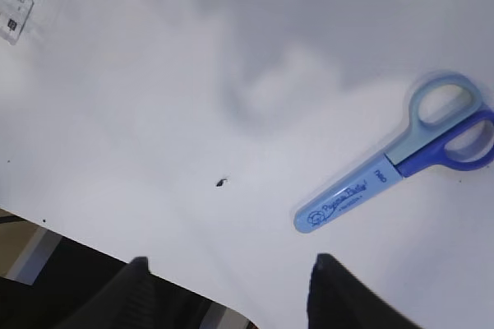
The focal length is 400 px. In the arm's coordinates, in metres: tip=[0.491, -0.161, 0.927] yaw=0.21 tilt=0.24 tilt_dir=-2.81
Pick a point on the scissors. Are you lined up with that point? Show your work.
Scissors: at (420, 150)
Spot straight below the gripper: (278, 129)
Gap right in the picture ≈ 0.077 m
Gap up in the picture ≈ -0.003 m
Picture right, in the arm's axes = (cos(yaw), sin(yaw)) = (cos(0.21), sin(0.21)) = (0.978, 0.208)
Picture up, in the arm's axes = (-sin(yaw), cos(yaw)) = (-0.208, 0.978)
Move = gap right · picture right + gap up · picture up = 0.077 · (0.978, 0.208) + (-0.003) · (-0.208, 0.978) = (0.076, 0.013) m
New position = tip + move = (0.491, -0.161) + (0.076, 0.013) = (0.567, -0.148) m
Distance to move = √(0.076² + 0.013²) = 0.077 m
Lined up (within 0.02 m)? 0.077 ≥ 0.02, so no
